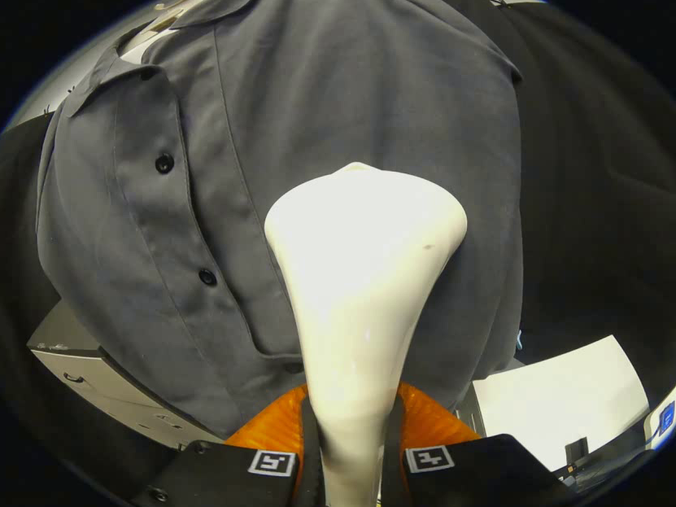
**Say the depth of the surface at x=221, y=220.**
16.4 cm

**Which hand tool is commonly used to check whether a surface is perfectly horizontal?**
A spirit level

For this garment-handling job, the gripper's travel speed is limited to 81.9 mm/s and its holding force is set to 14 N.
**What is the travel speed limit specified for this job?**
81.9 mm/s

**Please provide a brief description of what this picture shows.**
A gripper with orange and black fingers holds a glossy white object with a flared head in front of a dark grey button-up shirt.

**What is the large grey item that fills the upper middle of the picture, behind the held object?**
A button-up shirt

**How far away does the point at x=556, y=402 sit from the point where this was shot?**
40.8 cm

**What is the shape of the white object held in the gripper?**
It has a narrow neck that flares out into a wide, rounded, roughly triangular head.

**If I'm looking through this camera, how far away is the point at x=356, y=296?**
10.3 cm

